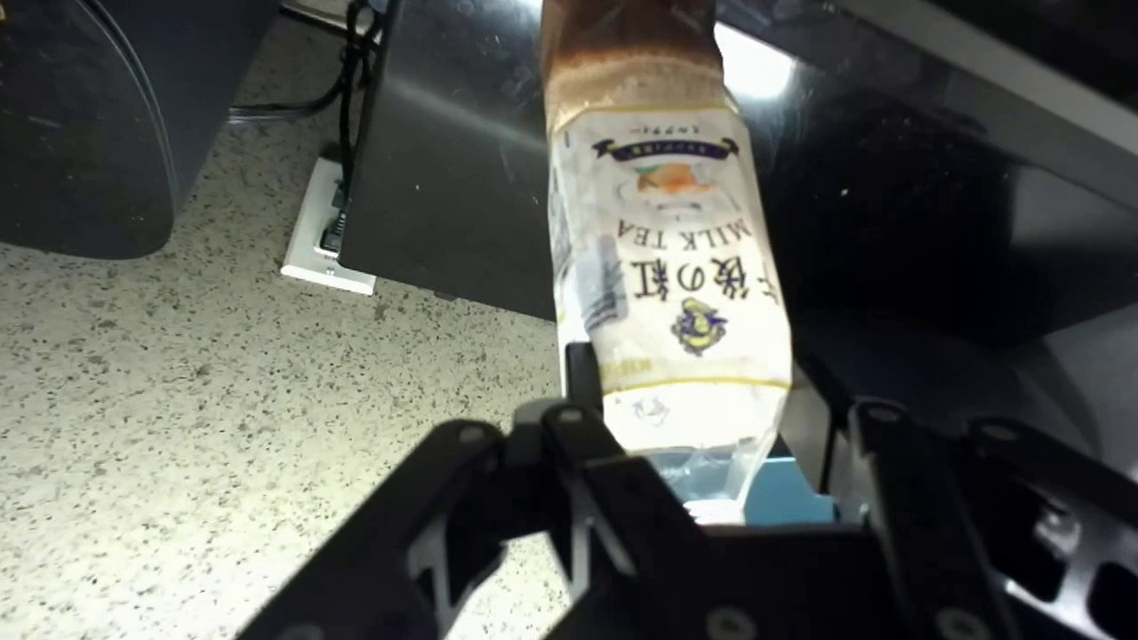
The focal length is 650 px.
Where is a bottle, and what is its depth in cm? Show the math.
Location: (665, 278)
Opposite edges: (554, 270), (769, 249)
Span in pixels = sqrt((769 - 554)**2 + (270 - 249)**2) = 216 px
Physical span ~ 5.4 cm
Distance = focal length * physical span / span in pixels = 650 * 5.4 / 216 = 16.3 cm
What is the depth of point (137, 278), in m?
0.465
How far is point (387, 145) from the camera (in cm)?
33.2
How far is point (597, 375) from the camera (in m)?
0.146
